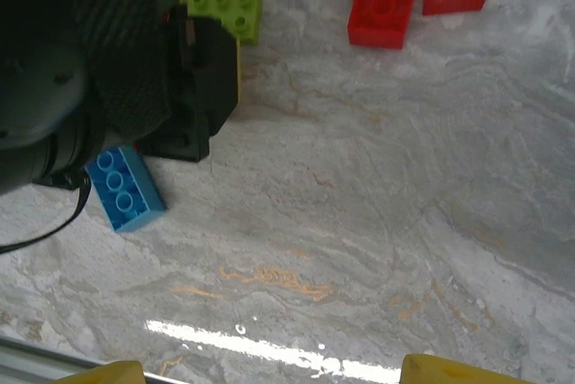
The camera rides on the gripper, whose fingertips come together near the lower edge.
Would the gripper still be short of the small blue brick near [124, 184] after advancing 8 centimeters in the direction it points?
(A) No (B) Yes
(B)
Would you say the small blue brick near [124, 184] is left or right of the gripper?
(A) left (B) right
(A)
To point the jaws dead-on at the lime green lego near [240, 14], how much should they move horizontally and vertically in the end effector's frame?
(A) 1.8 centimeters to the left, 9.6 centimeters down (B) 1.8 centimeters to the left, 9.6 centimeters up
(B)
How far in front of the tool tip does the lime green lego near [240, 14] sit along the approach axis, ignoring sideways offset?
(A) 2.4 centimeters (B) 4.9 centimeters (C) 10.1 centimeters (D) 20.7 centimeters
(D)
